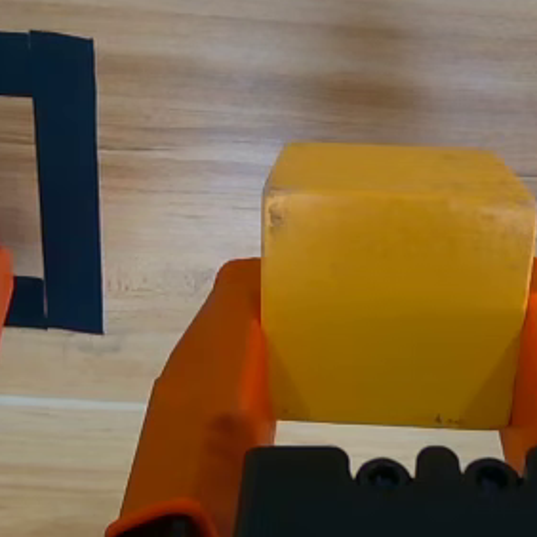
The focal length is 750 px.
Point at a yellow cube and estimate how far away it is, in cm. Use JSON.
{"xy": [397, 246], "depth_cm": 11.7}
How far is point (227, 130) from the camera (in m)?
0.24
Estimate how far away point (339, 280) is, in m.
0.12
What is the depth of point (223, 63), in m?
0.23
